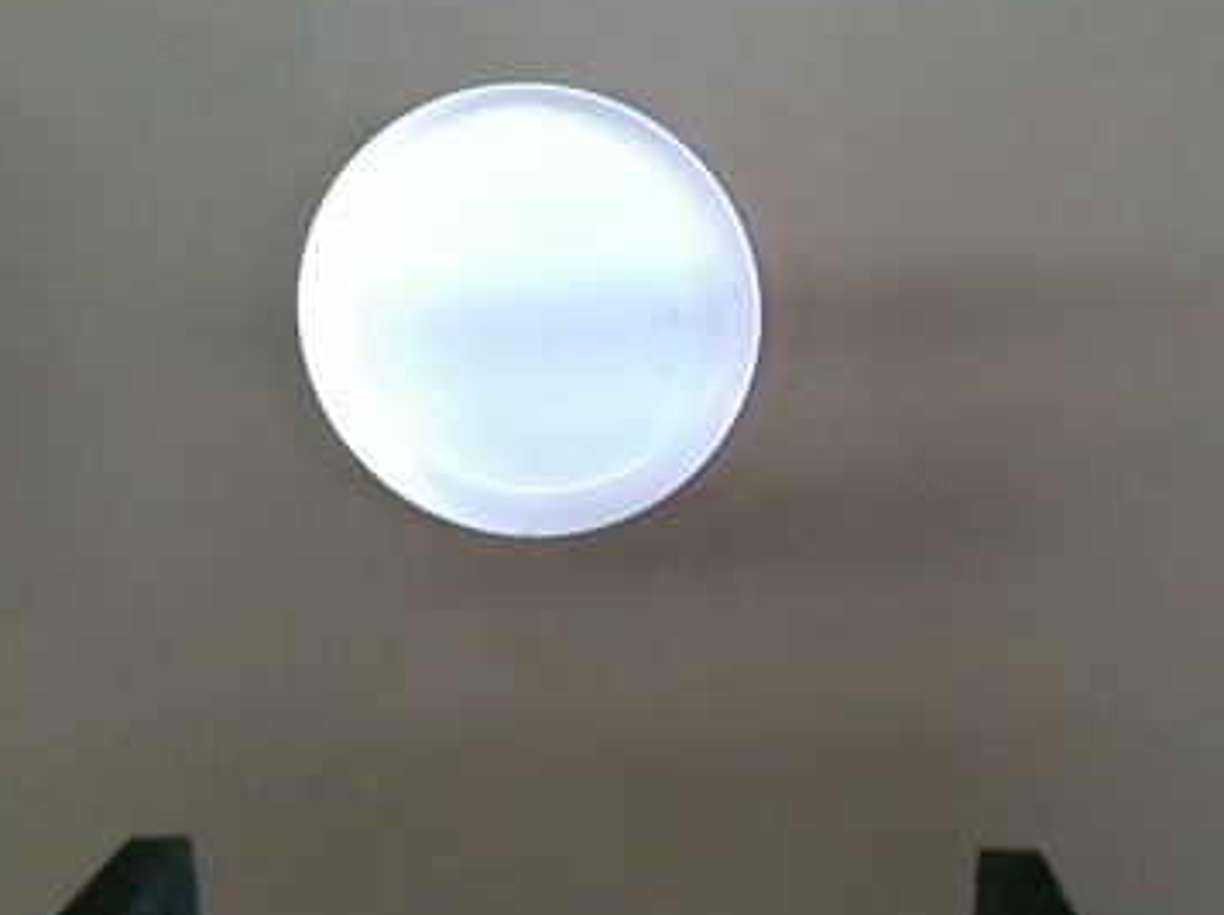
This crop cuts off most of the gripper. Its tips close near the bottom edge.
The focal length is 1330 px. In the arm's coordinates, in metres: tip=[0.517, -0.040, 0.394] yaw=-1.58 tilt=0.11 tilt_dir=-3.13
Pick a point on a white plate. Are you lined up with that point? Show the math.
White plate: at (529, 303)
Going straight down, the gripper lands at: (649, 325)
Offset right in the image ≈ -0.049 m
Offset up in the image ≈ 0.010 m
Image right, in the arm's axes = (cos(yaw), sin(yaw)) = (cos(-1.58), sin(-1.58)) = (-0.009, -1.000)
Image up, in the arm's axes = (-sin(yaw), cos(yaw)) = (1.000, -0.009)
Move = offset right · image right + offset up · image up = -0.049 · (-0.009, -1.000) + 0.010 · (1.000, -0.009) = (0.010, 0.049) m
New position = tip + move = (0.517, -0.040) + (0.010, 0.049) = (0.527, 0.009) m
Distance to move = √(0.010² + 0.049²) = 0.050 m
Lined up (within 0.02 m)? 0.050 ≥ 0.02, so no
